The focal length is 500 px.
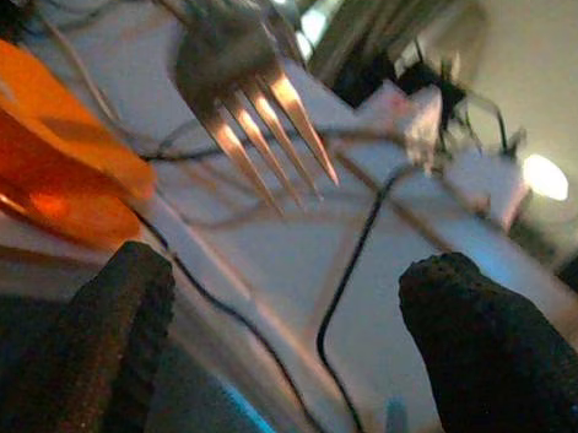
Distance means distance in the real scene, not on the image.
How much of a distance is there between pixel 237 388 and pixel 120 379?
345 millimetres

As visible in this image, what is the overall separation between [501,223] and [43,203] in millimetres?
368

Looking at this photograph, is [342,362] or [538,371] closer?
[538,371]

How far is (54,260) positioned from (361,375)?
29.2cm

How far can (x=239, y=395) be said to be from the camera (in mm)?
385

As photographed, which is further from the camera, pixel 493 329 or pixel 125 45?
pixel 125 45

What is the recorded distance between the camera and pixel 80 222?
14.30 inches

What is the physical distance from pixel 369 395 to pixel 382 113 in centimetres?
29.4

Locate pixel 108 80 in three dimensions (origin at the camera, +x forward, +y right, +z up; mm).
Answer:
(588, -220, 165)

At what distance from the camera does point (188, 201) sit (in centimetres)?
54.2

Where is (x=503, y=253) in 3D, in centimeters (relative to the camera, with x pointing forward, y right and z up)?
(43.3, 18.3, -3.2)

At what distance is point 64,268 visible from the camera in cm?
31.5

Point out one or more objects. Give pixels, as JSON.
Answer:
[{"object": "fork", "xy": [243, 88]}]

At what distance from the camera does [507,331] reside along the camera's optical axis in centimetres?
7.2

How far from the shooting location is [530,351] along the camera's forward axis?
0.227 feet

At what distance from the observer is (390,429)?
37.6 cm

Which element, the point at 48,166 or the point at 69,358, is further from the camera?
the point at 48,166

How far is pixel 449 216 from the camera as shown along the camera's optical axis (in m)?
0.447
